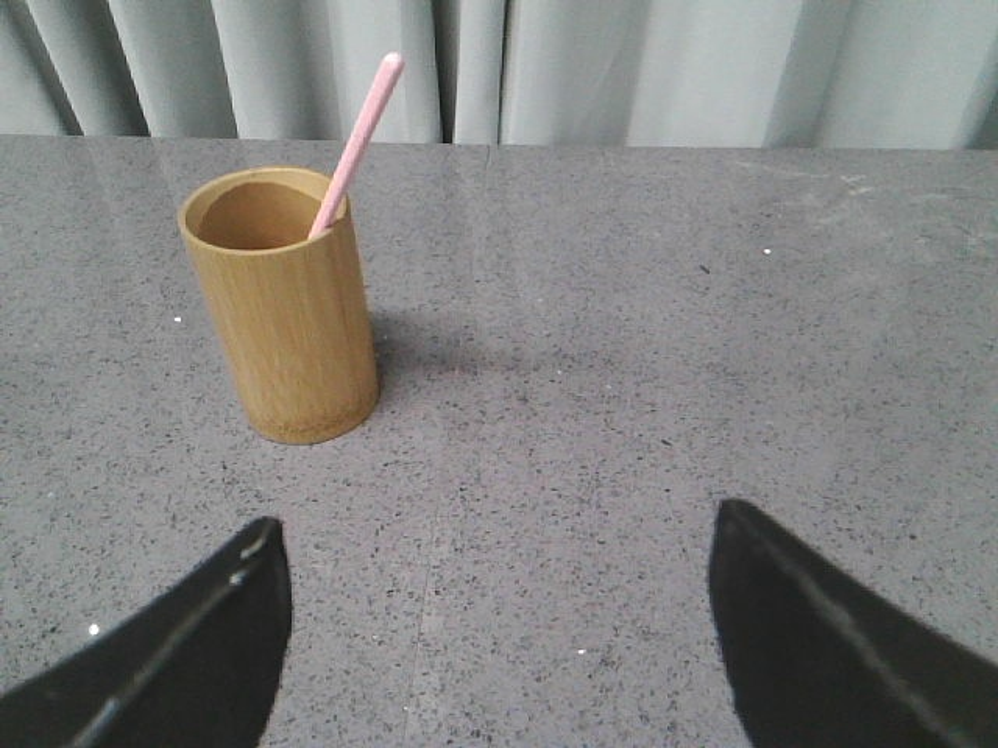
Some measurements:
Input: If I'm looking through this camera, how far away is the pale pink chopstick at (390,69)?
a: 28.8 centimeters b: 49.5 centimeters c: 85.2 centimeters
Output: a
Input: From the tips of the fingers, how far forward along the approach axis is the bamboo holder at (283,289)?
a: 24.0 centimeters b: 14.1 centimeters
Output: a
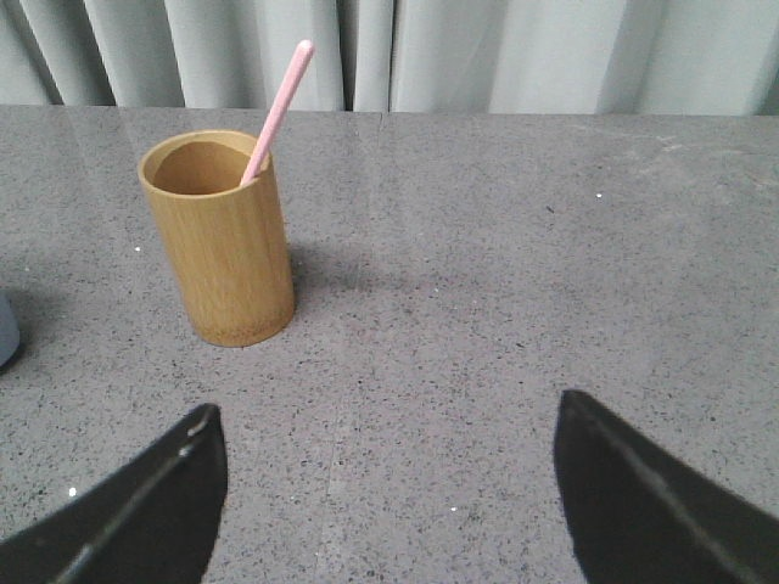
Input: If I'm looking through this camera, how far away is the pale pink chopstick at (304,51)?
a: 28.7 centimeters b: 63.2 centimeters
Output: a
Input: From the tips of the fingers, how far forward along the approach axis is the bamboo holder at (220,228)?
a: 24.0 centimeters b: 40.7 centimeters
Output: a
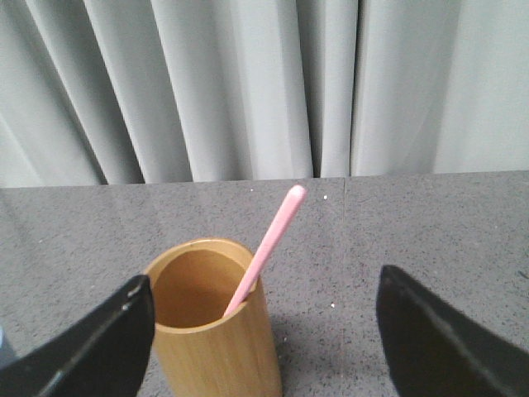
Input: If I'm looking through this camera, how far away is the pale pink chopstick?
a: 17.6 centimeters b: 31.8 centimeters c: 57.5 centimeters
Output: a
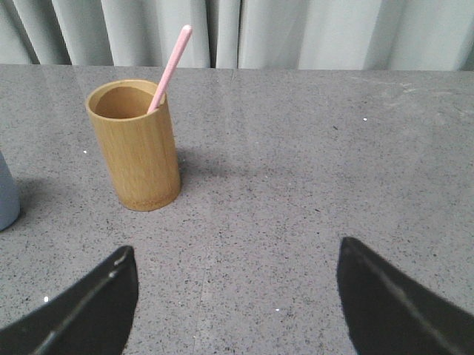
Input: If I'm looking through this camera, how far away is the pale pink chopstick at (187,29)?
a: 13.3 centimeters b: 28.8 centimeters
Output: b
